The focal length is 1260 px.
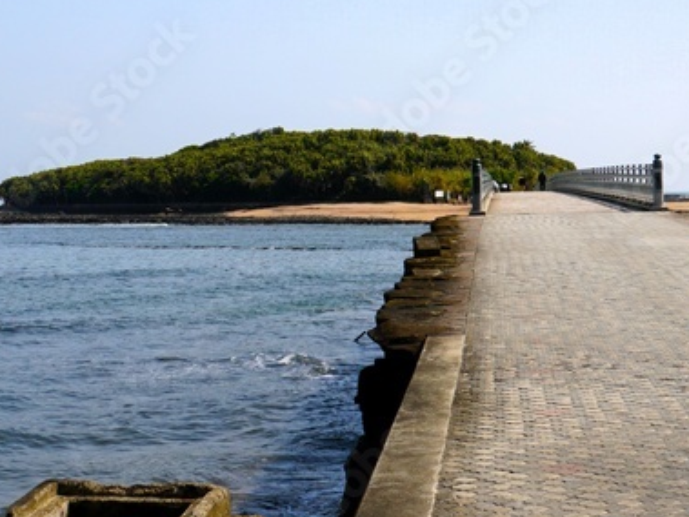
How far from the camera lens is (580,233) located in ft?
68.6

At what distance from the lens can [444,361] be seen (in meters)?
8.63

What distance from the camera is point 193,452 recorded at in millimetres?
11515

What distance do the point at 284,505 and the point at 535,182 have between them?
67958 mm

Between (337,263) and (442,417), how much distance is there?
109 ft

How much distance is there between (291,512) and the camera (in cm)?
932

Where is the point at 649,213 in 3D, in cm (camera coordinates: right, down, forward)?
(631, -96, 2666)

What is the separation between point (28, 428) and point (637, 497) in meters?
8.66

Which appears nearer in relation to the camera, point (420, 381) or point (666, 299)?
point (420, 381)

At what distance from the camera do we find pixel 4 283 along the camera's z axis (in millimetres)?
32810

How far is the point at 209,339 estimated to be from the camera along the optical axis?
790 inches

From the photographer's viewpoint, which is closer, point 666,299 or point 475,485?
point 475,485

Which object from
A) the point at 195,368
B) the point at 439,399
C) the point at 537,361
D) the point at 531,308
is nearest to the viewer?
the point at 439,399

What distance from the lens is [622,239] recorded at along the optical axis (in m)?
19.5

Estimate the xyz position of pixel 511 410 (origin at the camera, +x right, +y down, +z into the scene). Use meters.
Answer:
(0.92, 0.83, 7.18)

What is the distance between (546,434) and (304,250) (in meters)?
41.4

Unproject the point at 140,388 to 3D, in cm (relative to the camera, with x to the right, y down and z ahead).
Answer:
(-245, 155, 1521)

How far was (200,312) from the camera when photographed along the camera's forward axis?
2442cm

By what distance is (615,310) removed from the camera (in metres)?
11.2

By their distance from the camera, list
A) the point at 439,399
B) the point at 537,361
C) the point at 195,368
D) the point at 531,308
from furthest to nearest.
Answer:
1. the point at 195,368
2. the point at 531,308
3. the point at 537,361
4. the point at 439,399

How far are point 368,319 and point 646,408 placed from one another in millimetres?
16179

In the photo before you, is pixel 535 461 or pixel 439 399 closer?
pixel 535 461

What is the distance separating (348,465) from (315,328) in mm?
11365
